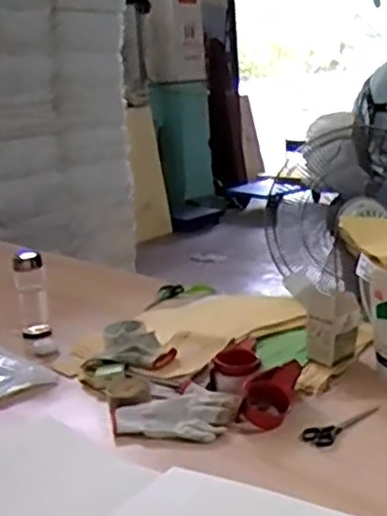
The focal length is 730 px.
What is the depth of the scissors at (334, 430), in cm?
112.6
